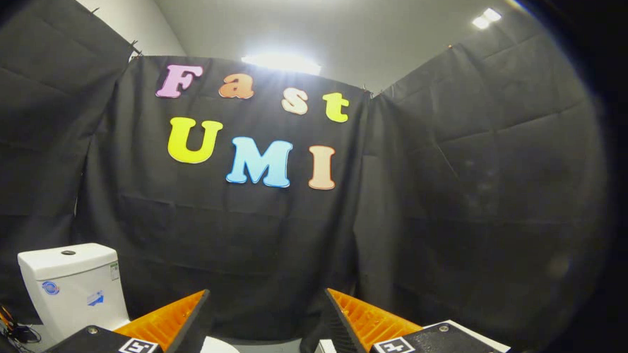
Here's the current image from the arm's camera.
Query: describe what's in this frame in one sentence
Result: A wide-angle view past two orange-and-black gripper fingers toward black curtains with colorful letters on them, with a white toilet tank at lower left and bright lights on the ceiling.
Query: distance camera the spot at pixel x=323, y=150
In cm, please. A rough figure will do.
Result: roughly 145 centimetres
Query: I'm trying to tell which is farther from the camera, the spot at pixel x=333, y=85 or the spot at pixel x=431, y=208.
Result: the spot at pixel x=333, y=85
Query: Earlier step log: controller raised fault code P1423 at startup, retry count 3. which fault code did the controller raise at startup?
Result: P1423
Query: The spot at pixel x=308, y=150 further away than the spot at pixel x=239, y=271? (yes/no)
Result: yes
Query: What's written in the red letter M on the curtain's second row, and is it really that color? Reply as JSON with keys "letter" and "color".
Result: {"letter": "M", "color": "blue, not red"}
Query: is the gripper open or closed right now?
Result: It's open
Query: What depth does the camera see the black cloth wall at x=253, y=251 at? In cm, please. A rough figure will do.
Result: roughly 114 centimetres
